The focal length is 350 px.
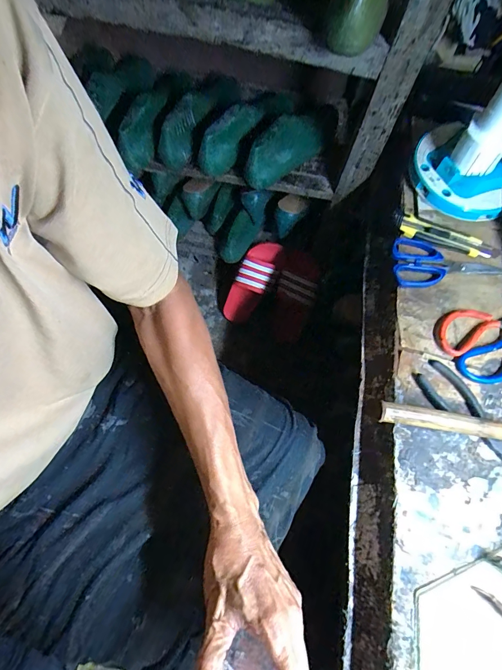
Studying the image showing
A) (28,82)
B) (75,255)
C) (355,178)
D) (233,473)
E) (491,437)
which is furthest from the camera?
(355,178)

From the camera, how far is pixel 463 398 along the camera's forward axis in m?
0.46

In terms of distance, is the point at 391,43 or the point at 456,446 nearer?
the point at 456,446

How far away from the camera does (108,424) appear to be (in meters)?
0.43

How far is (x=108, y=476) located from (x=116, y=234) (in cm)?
29.2

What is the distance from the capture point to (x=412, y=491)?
1.376 feet

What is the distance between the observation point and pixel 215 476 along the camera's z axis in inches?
13.59

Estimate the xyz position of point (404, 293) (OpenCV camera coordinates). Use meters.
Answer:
(0.228, -0.062, 0.520)

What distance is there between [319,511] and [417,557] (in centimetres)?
69.0

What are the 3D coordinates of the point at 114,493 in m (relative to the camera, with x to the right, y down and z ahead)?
(-0.161, 0.187, 0.414)

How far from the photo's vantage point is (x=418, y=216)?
0.56 meters

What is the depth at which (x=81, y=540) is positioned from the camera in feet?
1.25

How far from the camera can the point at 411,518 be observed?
1.339 feet

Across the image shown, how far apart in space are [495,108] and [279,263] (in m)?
0.56

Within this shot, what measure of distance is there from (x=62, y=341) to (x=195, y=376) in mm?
125

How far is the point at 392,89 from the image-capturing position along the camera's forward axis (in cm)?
53.6

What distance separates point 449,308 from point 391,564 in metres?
0.35

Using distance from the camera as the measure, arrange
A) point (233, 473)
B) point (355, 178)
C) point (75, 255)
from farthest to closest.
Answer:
point (355, 178) → point (233, 473) → point (75, 255)

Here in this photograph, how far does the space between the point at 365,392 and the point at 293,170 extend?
52.2 cm

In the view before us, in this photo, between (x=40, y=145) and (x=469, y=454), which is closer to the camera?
(x=40, y=145)

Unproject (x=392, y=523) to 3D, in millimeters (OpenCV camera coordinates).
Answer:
(165, 220, 408)

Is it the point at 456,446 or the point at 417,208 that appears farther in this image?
the point at 417,208

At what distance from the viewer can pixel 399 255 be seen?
0.54 metres
